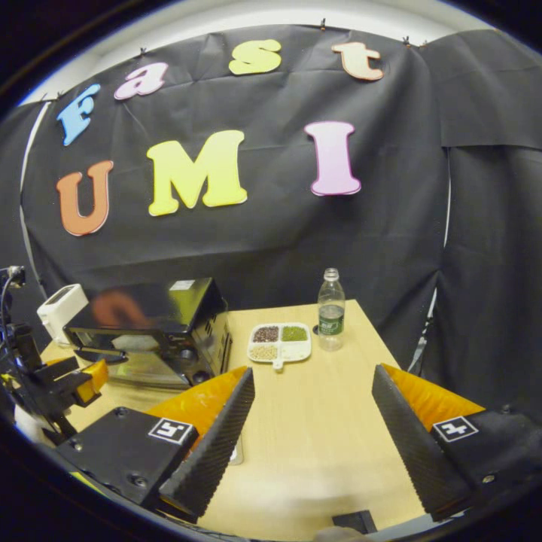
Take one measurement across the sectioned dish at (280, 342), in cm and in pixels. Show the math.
Physical size ≈ 15.8 cm
Edge pixels: (248, 345), (311, 345)
Apparent size = 311 − 248 = 63 px
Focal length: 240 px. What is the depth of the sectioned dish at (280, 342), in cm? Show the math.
Depth = focal length × physical size ÷ apparent size = 240 × 15.8 ÷ 63 = 60.2 cm
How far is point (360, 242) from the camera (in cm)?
81.8
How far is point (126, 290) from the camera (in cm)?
50.0
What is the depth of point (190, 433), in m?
0.063
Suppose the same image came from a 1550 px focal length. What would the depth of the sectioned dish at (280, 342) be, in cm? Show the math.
Depth = focal length × physical size ÷ apparent size = 1550 × 15.8 ÷ 63 = 388.7 cm
